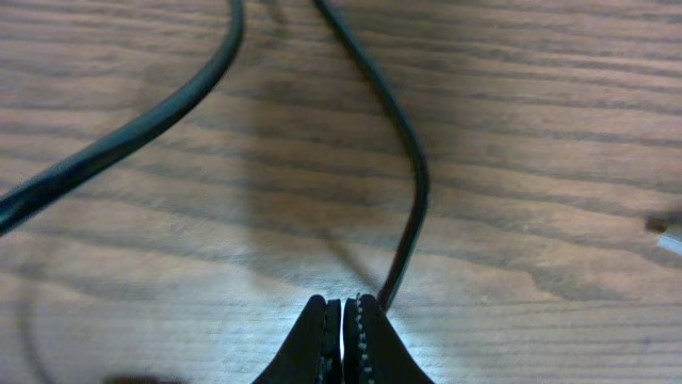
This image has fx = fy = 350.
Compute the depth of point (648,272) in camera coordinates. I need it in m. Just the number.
0.135
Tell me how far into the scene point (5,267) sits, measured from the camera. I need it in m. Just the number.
0.124
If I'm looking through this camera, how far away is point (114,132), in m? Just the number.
0.122
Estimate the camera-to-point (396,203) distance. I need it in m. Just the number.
0.128
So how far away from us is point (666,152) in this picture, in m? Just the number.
0.131
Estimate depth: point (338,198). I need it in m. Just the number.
0.127
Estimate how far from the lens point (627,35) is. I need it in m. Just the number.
0.127
